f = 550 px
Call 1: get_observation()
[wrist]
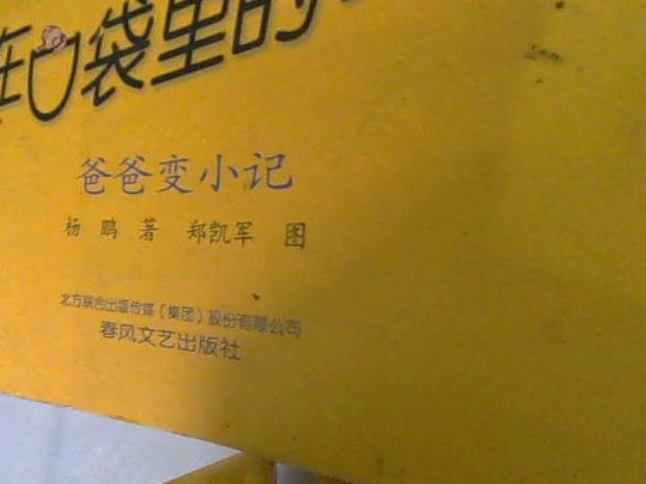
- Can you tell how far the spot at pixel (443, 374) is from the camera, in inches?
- 2.6 inches
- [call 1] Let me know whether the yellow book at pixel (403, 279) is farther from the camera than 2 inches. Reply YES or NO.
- YES
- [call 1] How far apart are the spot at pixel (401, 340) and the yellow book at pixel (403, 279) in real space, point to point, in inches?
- 0.3 inches
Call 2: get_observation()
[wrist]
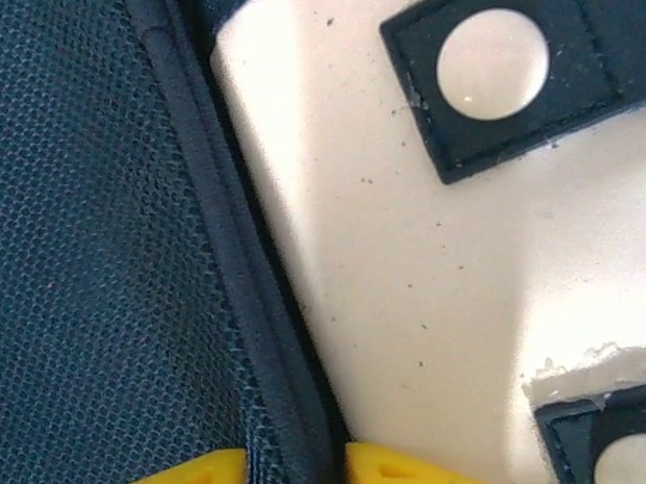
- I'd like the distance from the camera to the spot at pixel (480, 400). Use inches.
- 3.1 inches
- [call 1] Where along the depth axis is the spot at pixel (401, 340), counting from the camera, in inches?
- 2.7 inches
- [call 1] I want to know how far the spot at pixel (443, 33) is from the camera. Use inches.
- 2.6 inches
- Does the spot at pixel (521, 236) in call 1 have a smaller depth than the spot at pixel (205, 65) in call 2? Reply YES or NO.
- YES
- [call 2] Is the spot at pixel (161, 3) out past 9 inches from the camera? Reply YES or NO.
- NO
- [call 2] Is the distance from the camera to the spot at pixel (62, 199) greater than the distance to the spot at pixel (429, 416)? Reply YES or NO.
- YES
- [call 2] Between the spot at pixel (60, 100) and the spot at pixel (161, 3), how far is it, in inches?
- 1.1 inches
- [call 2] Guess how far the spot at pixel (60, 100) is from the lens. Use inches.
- 3.9 inches
